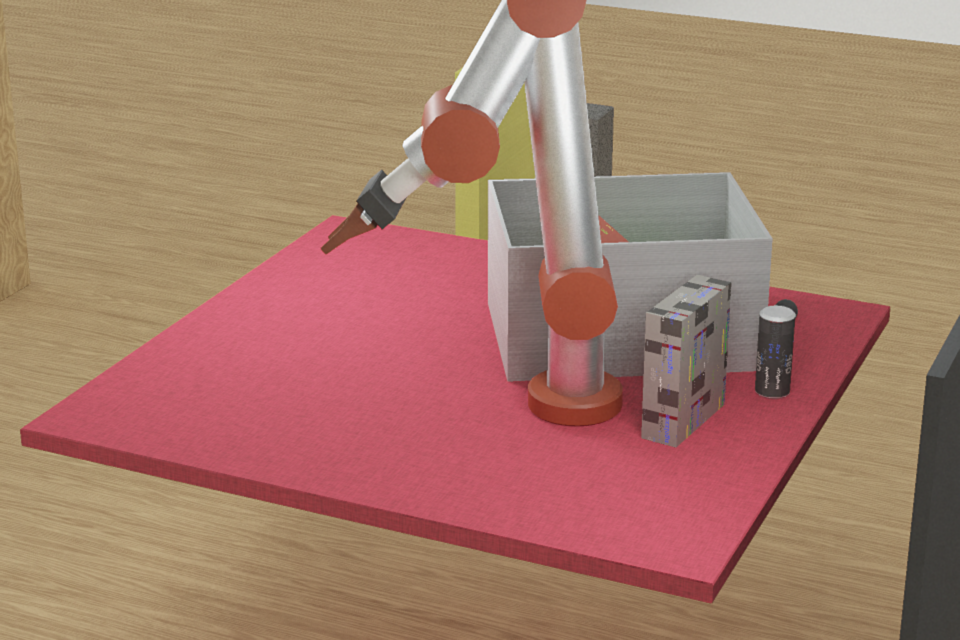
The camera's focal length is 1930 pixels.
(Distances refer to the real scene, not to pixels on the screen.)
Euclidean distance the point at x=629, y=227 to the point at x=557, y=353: 0.45 m
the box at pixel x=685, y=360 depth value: 2.72 m
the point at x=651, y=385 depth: 2.75 m
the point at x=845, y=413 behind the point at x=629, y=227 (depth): 1.22 m
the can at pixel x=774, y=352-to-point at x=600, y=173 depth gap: 1.75 m
